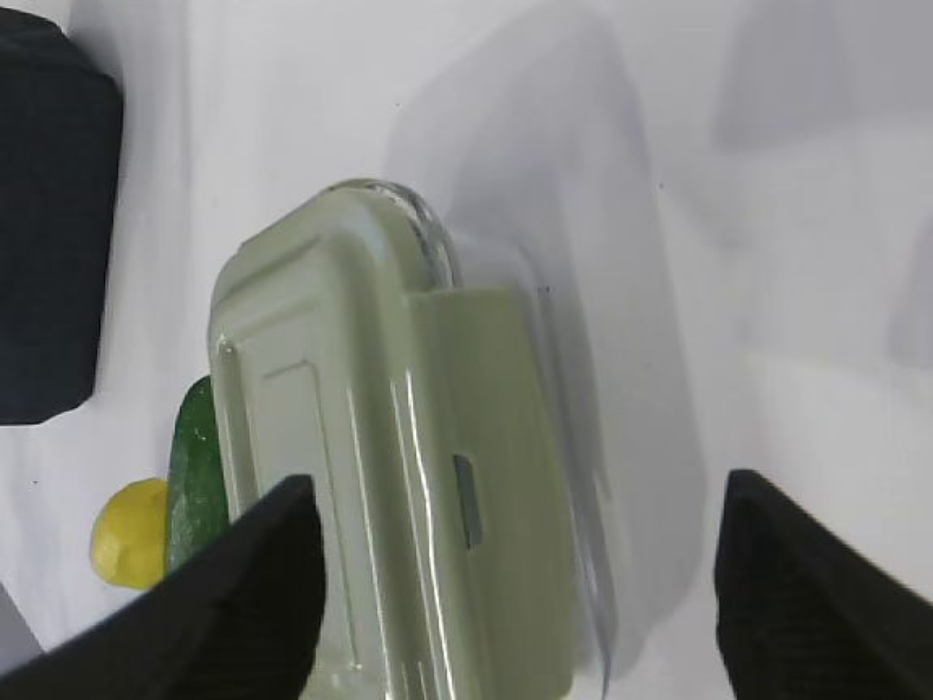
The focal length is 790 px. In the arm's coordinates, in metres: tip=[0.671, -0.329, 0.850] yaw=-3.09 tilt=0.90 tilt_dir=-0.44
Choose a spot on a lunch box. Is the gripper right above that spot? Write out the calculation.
Lunch box: at (407, 486)
Going straight down, the gripper lands at: (750, 468)
Error right in the image ≈ -0.054 m
Error up in the image ≈ -0.004 m
Image right, in the arm's axes = (cos(yaw), sin(yaw)) = (cos(-3.09), sin(-3.09)) = (-0.999, -0.052)
Image up, in the arm's axes = (-sin(yaw), cos(yaw)) = (0.052, -0.999)
Move = error right × image right + error up × image up = -0.054 × (-0.999, -0.052) + (-0.004) × (0.052, -0.999) = (0.054, 0.007) m
Target = tip + move = (0.671, -0.329) + (0.054, 0.007) = (0.725, -0.322) m
Distance to move = √(0.054² + 0.007²) = 0.054 m
Lined up (within 0.02 m)? 0.054 ≥ 0.02, so no
